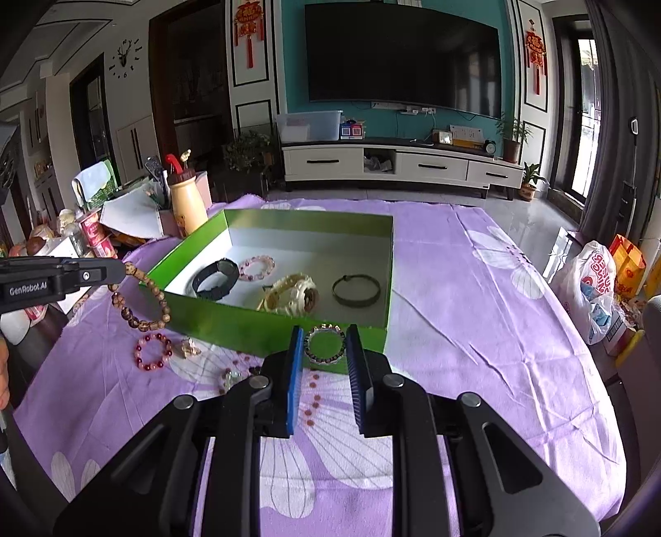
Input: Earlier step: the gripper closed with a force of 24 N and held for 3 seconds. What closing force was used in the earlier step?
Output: 24 N
Input: Tell me the distance from the viewpoint to the spot at pixel (221, 109).
Output: The camera is 118 inches from the spot at pixel (221, 109).
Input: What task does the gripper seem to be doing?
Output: Sorting bracelets into a box
Input: The green box at pixel (264, 326) — depth?
Output: Maybe 8 inches.
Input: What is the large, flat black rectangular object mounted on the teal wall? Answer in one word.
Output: Television
Input: In this picture, how far from the camera is the purple tablecloth at pixel (474, 330)?
Output: I'd say 10 inches.
Input: does the spot at pixel (471, 260) sit closer to the lens than the spot at pixel (520, 364) does
Reply YES or NO.
Output: NO.
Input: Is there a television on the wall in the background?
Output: Yes, there is.
